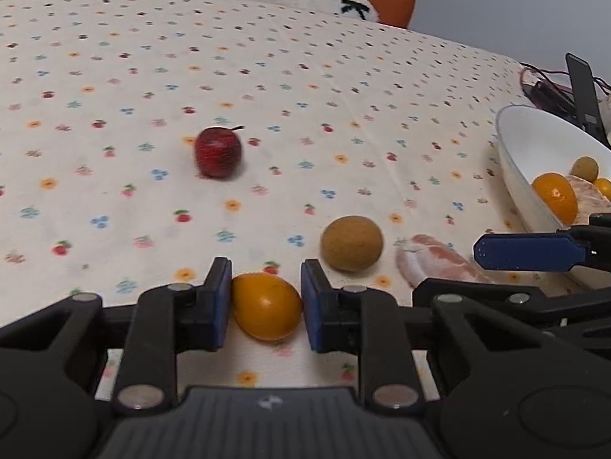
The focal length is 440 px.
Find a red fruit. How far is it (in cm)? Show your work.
Pixel: (216, 148)
Edges: (218, 127), (218, 178)
Apparent size = 178 − 127 = 51 px
True size ≈ 2.5 cm
Distance = focal length × true size ÷ apparent size = 440 × 2.5 ÷ 51 = 21.6 cm
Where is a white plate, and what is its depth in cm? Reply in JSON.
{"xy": [537, 143], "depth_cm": 31.3}
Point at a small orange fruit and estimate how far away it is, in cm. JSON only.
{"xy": [554, 188], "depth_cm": 22.6}
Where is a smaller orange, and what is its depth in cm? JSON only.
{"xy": [606, 185], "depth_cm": 27.9}
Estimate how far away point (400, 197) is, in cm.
24.3
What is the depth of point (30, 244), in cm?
15.8
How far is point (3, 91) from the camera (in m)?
0.230
